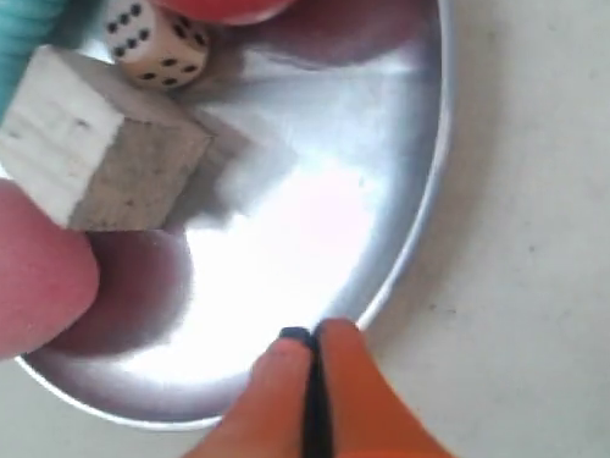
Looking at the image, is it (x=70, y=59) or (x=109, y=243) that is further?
(x=109, y=243)

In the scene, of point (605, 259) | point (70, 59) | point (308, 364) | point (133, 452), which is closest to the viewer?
point (308, 364)

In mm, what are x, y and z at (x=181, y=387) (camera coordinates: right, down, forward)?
(-49, 63, 243)

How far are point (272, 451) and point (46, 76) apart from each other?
18.5cm

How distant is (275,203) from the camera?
22.6 cm

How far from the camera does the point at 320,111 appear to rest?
0.216 m

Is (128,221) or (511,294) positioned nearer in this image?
(511,294)

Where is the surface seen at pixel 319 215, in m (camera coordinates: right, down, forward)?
(0.005, -0.005, 0.218)

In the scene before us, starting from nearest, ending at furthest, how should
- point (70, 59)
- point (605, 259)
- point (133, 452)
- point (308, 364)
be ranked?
1. point (308, 364)
2. point (605, 259)
3. point (70, 59)
4. point (133, 452)

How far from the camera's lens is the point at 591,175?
181mm

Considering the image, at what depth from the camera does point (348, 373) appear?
0.095 m

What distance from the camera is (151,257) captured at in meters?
0.255

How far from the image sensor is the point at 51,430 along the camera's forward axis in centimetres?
29.1

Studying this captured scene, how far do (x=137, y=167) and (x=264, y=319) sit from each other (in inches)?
2.88

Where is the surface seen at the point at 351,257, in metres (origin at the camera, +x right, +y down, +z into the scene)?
(0.017, 0.010, 0.212)

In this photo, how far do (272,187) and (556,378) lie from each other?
0.381 ft

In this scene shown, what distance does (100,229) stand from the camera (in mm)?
227

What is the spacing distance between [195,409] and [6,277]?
0.280ft

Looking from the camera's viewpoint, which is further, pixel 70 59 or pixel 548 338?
pixel 70 59

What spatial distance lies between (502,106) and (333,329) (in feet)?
0.370

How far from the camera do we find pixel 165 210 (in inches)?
9.75

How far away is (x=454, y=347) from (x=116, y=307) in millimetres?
145

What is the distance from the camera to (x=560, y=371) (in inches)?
7.41
